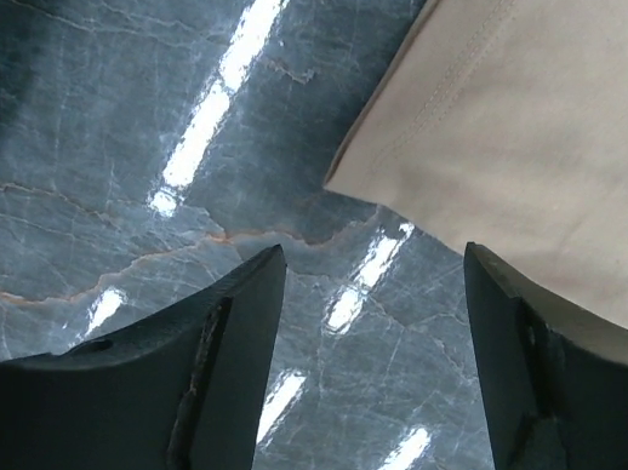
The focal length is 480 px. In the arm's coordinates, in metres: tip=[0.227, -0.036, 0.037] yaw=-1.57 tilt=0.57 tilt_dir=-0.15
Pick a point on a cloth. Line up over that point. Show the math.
Cloth: pixel (560, 119)
Where the gripper would land: (365, 225)
Error right in the picture ≈ 0.069 m
Error up in the picture ≈ 0.039 m
Picture right, in the arm's axes = (cos(yaw), sin(yaw)) = (cos(-1.57), sin(-1.57)) = (0.001, -1.000)
Picture up, in the arm's axes = (-sin(yaw), cos(yaw)) = (1.000, 0.001)
Move = error right * picture right + error up * picture up = 0.069 * (0.001, -1.000) + 0.039 * (1.000, 0.001) = (0.039, -0.069) m
New position = tip + move = (0.227, -0.036) + (0.039, -0.069) = (0.266, -0.105) m
Distance to move = sqrt(0.039^2 + (-0.069)^2) = 0.079 m
Lined up already (within 0.02 m)? 0.079 >= 0.02, so no
